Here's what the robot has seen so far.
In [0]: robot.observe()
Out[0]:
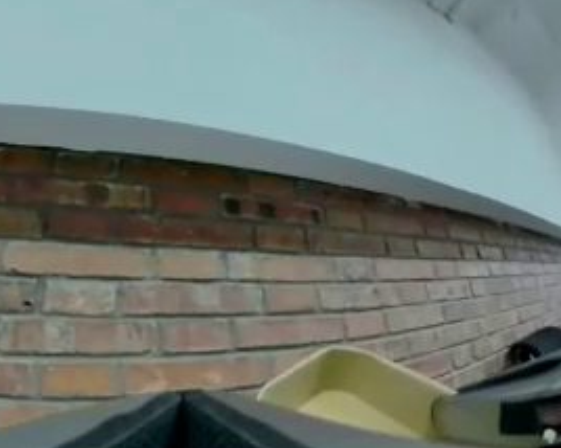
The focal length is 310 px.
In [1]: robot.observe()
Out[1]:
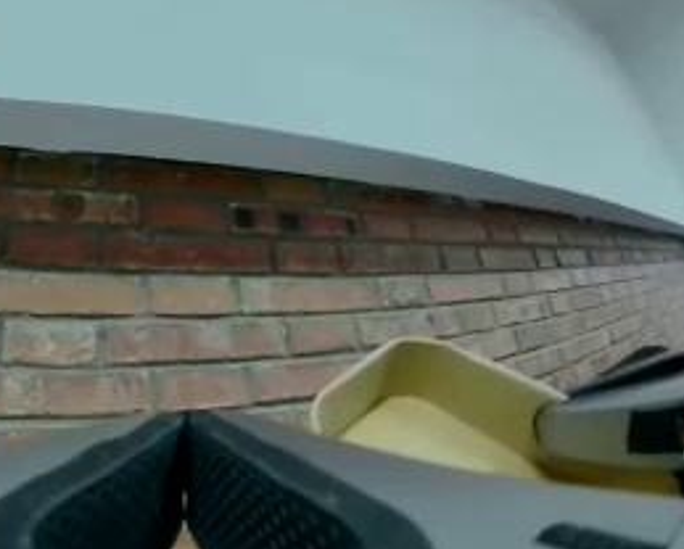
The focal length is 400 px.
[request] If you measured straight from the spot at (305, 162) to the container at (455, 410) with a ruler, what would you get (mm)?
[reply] 398
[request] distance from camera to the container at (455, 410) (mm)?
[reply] 235
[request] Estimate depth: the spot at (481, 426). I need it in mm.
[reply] 228
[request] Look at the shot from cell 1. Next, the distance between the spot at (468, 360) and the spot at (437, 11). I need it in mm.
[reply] 950
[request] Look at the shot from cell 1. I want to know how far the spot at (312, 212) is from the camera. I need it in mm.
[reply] 620
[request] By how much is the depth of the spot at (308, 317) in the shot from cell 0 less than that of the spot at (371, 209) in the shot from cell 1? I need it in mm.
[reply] 129
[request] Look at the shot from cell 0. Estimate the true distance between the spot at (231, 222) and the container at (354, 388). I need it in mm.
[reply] 378
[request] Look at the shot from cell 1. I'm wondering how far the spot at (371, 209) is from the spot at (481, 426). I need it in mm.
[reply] 508
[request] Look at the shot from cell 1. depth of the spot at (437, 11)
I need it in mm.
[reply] 889
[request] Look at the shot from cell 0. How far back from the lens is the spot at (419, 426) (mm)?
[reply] 200
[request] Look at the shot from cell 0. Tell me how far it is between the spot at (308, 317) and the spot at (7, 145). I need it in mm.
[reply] 606
